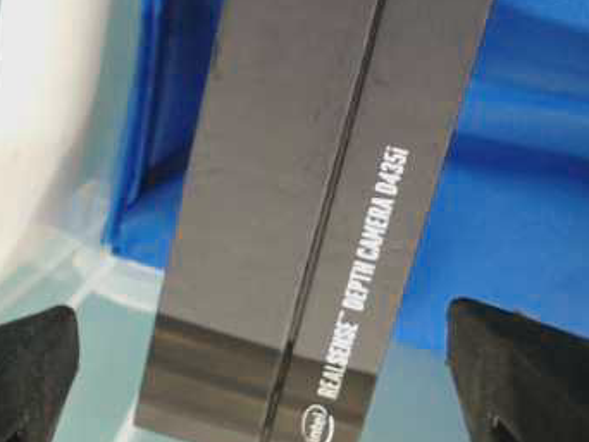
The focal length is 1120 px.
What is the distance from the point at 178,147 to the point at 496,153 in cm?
9.1

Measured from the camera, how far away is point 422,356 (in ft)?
1.130

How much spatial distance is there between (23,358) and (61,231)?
16.1 centimetres

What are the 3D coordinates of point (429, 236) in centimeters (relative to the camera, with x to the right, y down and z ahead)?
(3.9, 0.5, 32.8)

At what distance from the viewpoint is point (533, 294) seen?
1.080 ft

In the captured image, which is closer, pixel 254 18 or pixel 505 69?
pixel 254 18

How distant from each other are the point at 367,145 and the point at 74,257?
0.113m

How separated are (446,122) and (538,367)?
118 millimetres

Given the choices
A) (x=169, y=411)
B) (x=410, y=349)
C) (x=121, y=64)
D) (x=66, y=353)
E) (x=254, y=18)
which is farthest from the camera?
(x=410, y=349)

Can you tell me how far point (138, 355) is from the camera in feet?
1.060

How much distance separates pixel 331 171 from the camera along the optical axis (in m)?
0.236

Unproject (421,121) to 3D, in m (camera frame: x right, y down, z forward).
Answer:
(0.026, -0.020, 0.230)

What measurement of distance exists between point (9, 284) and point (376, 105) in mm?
99

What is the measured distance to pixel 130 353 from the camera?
322mm

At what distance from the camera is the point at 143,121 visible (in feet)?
1.033

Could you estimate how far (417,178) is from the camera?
234mm

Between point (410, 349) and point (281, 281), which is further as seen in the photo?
point (410, 349)

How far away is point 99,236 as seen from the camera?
32.9 centimetres

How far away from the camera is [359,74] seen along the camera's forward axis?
0.228 m

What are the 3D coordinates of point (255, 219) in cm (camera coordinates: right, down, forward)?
(-0.8, 0.0, 24.1)

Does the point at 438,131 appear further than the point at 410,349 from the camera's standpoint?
No

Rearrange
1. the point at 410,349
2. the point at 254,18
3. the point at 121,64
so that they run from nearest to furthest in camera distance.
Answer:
1. the point at 254,18
2. the point at 121,64
3. the point at 410,349

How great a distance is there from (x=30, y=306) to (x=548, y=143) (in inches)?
5.78
